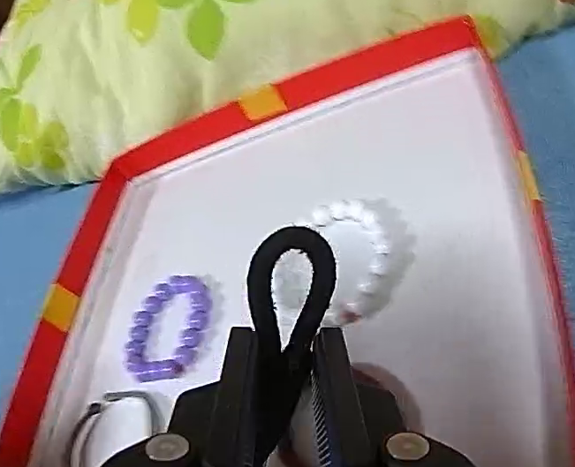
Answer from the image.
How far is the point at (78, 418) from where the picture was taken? I'd say 26.5 cm.
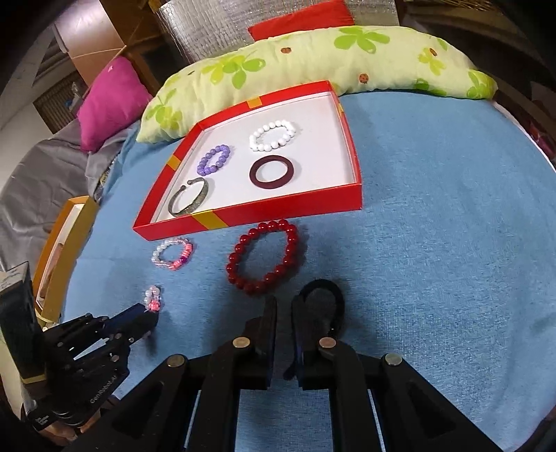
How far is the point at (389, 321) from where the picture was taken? I'd say 11.8 cm.
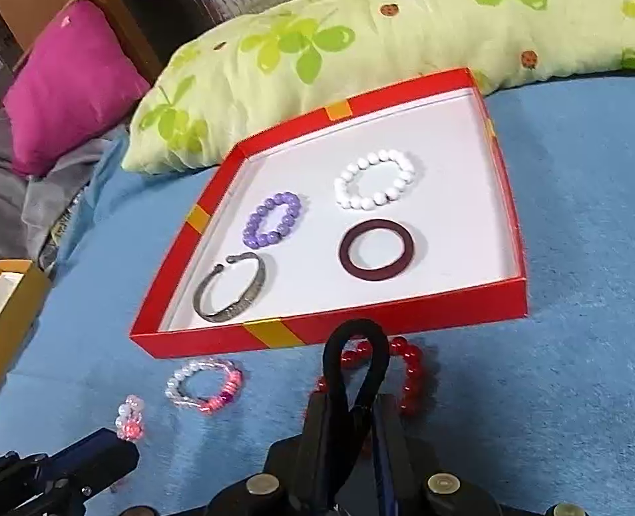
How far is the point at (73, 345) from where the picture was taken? I'd say 37.7 cm.
